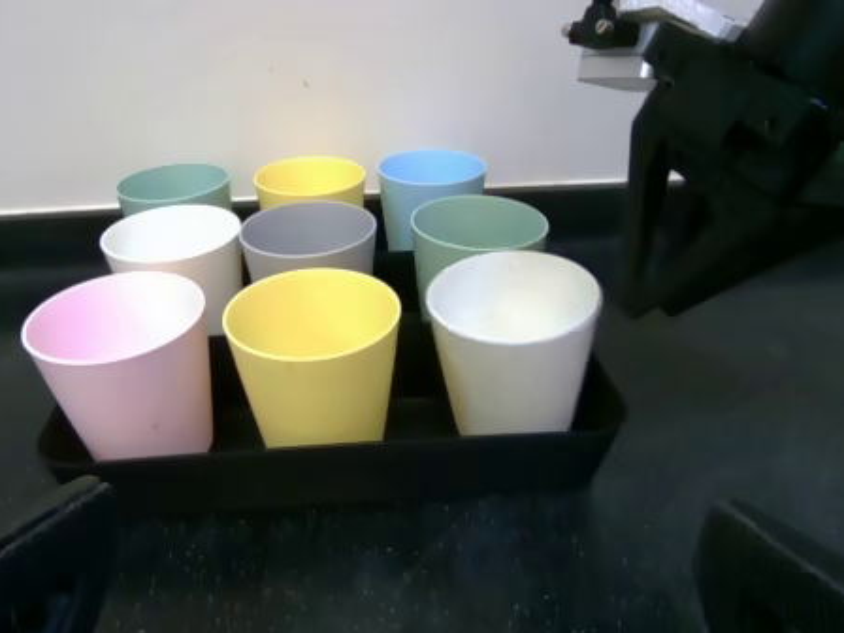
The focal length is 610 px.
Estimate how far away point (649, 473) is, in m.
0.297
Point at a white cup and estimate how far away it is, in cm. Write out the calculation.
Position in the image: (511, 300)
Endpoints: (511, 251), (519, 431)
Apparent size = √((519 − 511)² + (431 − 251)²) = 180 px
Physical size ≈ 8.3 cm
Distance = focal length × physical size / apparent size = 610 × 8.3 / 180 = 28.1 cm
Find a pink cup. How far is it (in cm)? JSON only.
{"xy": [113, 336], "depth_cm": 29.8}
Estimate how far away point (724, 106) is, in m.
0.187
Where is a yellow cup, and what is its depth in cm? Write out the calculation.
Position in the image: (315, 317)
Endpoints: (309, 269), (321, 444)
Apparent size = √((321 − 309)² + (444 − 269)²) = 175 px
Physical size ≈ 8.5 cm
Distance = focal length × physical size / apparent size = 610 × 8.5 / 175 = 29.6 cm
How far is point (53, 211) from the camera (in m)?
0.493
